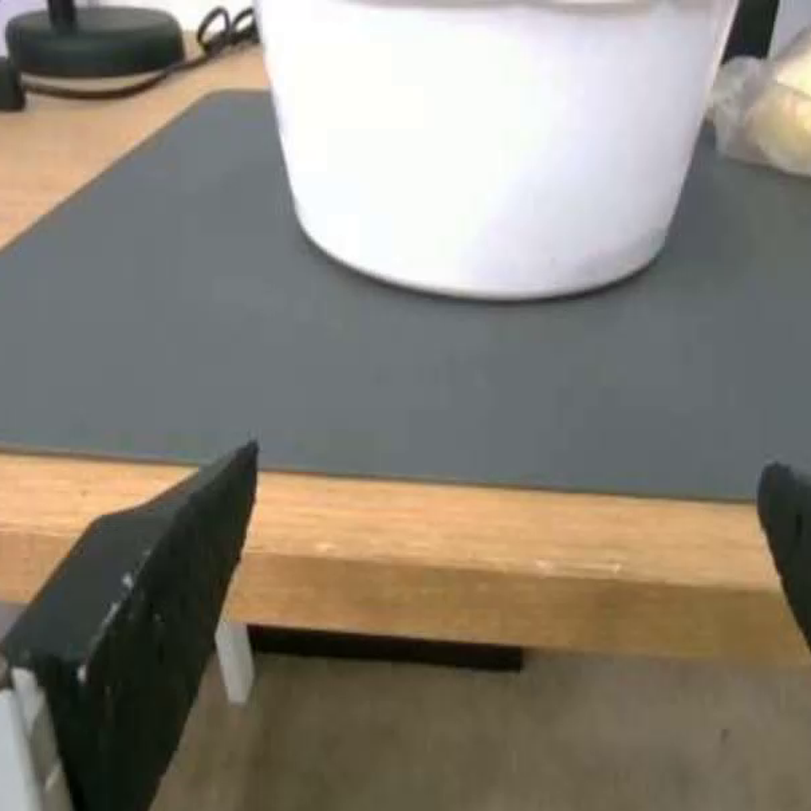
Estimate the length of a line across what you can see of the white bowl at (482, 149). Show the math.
Actual size ≈ 17.0 cm
Opposite edges: (283, 149), (692, 149)
Size in the image = 692 - 283 = 409 px
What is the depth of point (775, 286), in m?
0.294
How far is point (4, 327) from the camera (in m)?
0.232
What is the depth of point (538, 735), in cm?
108.9
